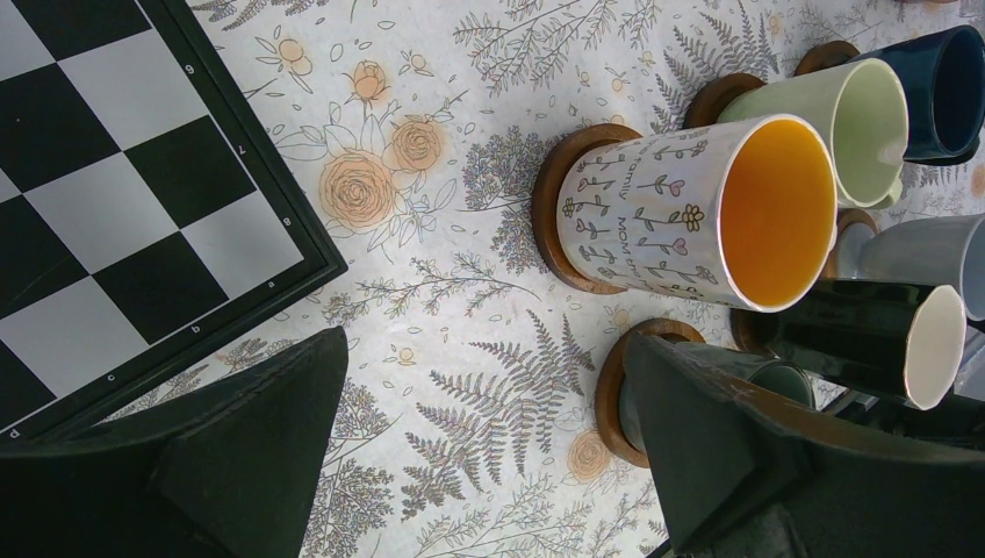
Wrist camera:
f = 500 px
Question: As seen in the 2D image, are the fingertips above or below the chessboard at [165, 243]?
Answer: below

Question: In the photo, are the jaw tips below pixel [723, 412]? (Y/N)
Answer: N

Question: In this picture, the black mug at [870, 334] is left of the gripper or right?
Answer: right

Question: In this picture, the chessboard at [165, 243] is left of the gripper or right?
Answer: left

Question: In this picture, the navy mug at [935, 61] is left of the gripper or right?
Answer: right

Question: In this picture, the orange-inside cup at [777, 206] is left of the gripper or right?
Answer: right

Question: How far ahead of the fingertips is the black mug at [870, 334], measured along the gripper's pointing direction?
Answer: 10.4cm

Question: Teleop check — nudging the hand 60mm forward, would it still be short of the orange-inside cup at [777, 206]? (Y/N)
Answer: Y

